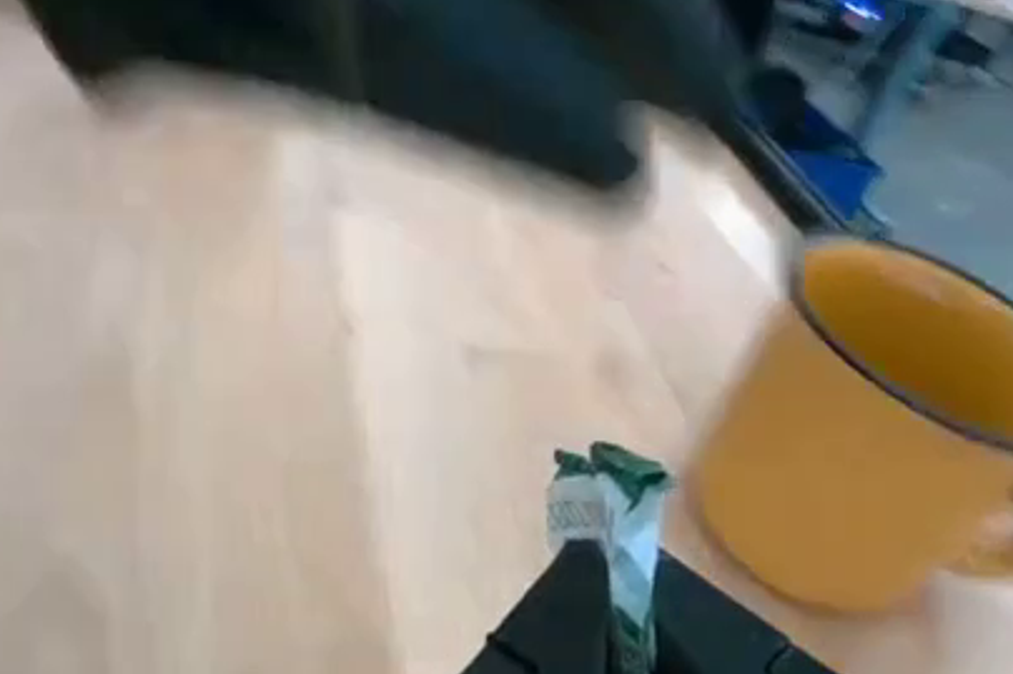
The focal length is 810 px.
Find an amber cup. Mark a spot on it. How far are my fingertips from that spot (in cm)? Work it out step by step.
Where the fingertips would meet: pixel (606, 572), depth ≈ 10.9 cm
Amber cup: pixel (896, 437), depth ≈ 23.5 cm
Ahead = object depth − fingertip depth = 23.5 − 10.9 = 12.6 cm
Right of the fingertips ≈ 9.6 cm
Down from the fingertips ≈ -1.8 cm
Total distance = √(ahead² + right² + down²) = √(12.6² + 9.6² + (-1.8)²) = 15.9 cm
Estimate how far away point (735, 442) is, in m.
0.286
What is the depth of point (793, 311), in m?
0.253
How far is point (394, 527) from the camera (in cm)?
26.1
